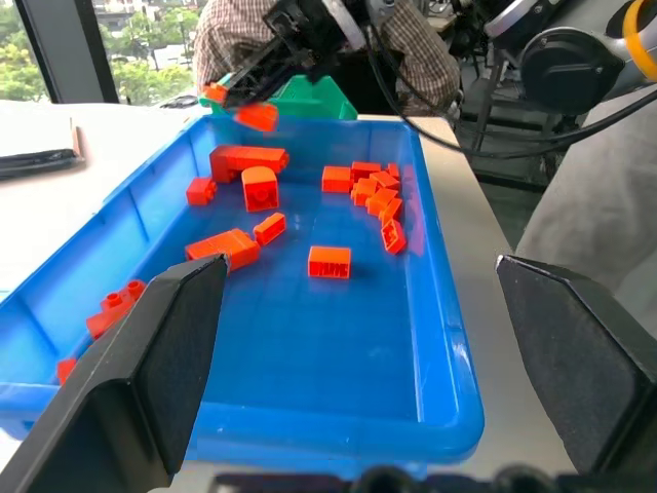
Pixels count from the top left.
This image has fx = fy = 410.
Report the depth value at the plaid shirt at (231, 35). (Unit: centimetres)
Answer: 89.4 cm
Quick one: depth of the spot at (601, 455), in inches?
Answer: 2.6 in
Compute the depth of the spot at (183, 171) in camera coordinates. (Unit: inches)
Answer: 15.3 in
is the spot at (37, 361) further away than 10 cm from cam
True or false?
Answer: True
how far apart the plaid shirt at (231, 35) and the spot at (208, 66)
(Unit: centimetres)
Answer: 10.2 cm
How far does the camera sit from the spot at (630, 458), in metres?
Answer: 0.062 m
